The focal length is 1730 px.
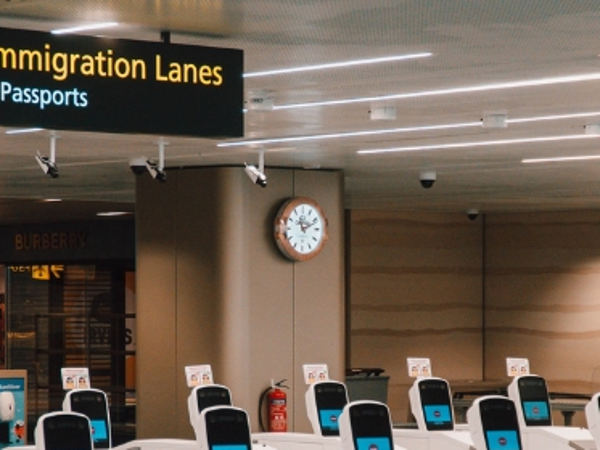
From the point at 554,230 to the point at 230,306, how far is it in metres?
10.3

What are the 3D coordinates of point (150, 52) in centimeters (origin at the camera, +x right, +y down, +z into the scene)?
(-70, -81, 824)

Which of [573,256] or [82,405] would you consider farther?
[573,256]

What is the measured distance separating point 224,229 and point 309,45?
758 cm

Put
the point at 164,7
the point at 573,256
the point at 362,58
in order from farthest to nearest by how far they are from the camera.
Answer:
the point at 573,256, the point at 362,58, the point at 164,7

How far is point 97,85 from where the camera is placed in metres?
8.02

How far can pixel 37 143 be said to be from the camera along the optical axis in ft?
46.5

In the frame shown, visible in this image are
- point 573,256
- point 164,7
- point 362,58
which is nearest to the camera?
point 164,7

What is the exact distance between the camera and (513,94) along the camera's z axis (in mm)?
11183

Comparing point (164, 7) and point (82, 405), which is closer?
point (164, 7)

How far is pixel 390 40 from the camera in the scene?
892cm

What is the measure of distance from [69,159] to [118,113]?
783 centimetres

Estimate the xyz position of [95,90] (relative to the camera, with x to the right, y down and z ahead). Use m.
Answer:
(-0.93, -0.61, 8.02)

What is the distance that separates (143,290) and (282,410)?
1803 millimetres

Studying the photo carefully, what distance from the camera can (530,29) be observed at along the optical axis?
28.3 feet

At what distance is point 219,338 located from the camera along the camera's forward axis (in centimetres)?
1651

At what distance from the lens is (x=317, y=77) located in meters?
10.4

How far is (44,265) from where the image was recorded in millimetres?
26144

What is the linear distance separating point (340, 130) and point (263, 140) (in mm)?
957

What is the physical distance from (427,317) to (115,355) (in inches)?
185

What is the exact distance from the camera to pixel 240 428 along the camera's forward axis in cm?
811

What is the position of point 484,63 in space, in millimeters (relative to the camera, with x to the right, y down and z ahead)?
(1034, -901, 9767)
